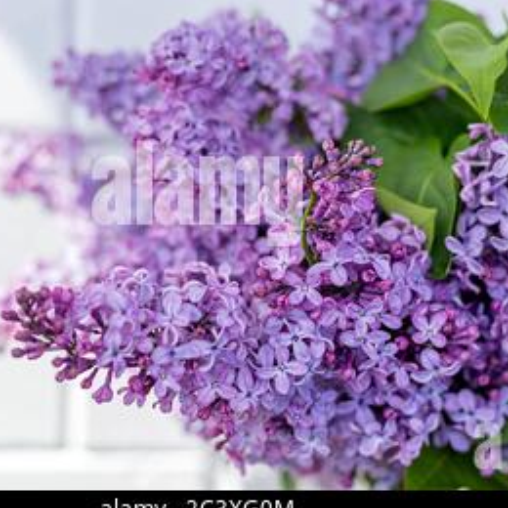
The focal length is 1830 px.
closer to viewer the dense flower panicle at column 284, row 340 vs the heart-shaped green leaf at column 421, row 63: the dense flower panicle
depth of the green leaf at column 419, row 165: 63.9 cm
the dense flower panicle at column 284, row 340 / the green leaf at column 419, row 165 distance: 10.0 cm
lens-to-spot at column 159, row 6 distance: 82.7 cm
